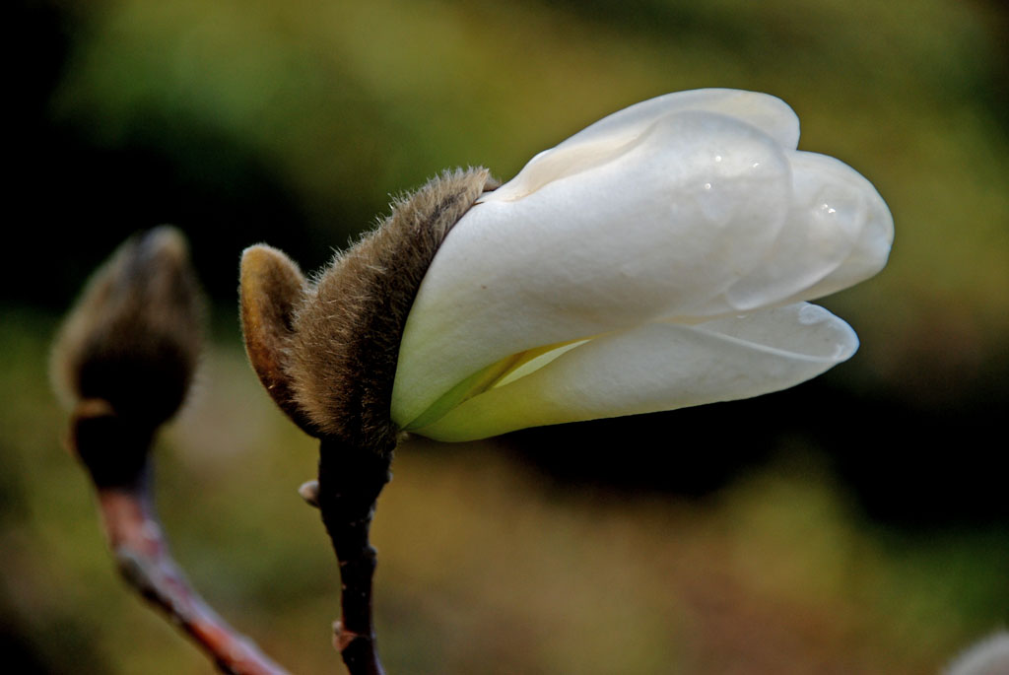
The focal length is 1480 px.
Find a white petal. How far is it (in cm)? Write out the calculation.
Pixel: (661, 372)
Opposite edges: (419, 430), (851, 330)
Apparent size = √((851 - 419)² + (430 - 330)²) = 443 px
Actual size ≈ 3.9 cm
Distance = focal length · actual size / apparent size = 1480 · 3.9 / 443 = 13.0 cm
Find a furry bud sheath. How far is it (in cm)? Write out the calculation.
Pixel: (348, 315)
Opposite edges: (284, 411), (455, 170)
Apparent size = √((455 - 284)² + (411 - 170)²) = 296 px
Actual size ≈ 2.7 cm
Distance = focal length · actual size / apparent size = 1480 · 2.7 / 296 = 13.5 cm
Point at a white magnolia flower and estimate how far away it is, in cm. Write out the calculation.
Pixel: (641, 275)
Opposite edges: (395, 375), (872, 185)
Apparent size = √((872 - 395)² + (375 - 185)²) = 513 px
Actual size ≈ 4.4 cm
Distance = focal length · actual size / apparent size = 1480 · 4.4 / 513 = 12.7 cm
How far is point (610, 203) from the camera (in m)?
0.124
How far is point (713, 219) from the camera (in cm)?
12.3
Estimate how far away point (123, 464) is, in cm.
19.6
